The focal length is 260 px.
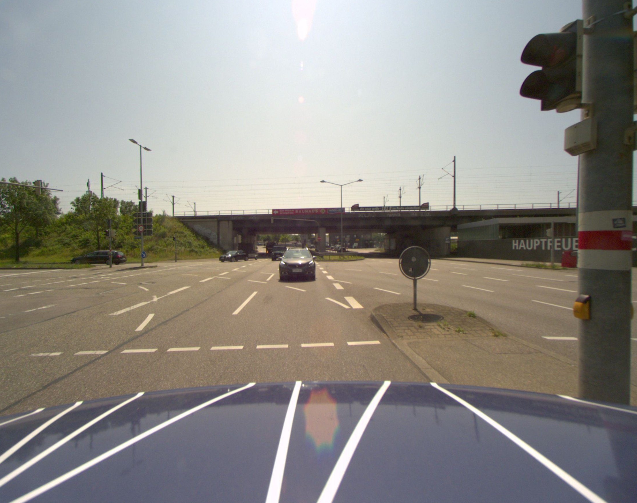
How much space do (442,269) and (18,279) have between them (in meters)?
28.2

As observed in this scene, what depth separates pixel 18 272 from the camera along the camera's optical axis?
60.7 feet

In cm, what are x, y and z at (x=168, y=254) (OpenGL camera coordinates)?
(-2051, -41, -3427)

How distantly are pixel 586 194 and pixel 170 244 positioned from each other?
42.0m

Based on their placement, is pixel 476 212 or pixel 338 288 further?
pixel 476 212

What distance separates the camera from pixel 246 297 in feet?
28.9

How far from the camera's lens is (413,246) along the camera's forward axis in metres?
54.5

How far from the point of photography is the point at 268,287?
10853 millimetres

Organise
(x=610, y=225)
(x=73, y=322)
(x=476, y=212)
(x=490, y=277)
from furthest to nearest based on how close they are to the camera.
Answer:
1. (x=476, y=212)
2. (x=610, y=225)
3. (x=490, y=277)
4. (x=73, y=322)

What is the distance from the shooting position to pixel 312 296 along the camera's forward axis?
29.2 feet

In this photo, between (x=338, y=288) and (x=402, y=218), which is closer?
(x=338, y=288)

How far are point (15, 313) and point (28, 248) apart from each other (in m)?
44.6

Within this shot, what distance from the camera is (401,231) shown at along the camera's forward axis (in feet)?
201

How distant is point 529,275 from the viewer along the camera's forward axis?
1709cm

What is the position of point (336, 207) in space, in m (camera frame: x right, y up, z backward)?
(2.65, 7.09, -43.08)

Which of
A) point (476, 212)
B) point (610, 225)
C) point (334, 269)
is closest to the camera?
point (334, 269)

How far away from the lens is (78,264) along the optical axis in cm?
2397

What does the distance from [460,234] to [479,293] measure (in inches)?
1362

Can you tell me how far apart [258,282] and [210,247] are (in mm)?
32190

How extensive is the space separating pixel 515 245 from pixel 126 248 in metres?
49.7

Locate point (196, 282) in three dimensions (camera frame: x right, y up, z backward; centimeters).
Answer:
(-614, -155, -1270)

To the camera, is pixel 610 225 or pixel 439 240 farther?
pixel 439 240

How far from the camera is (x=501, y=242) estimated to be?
107 ft
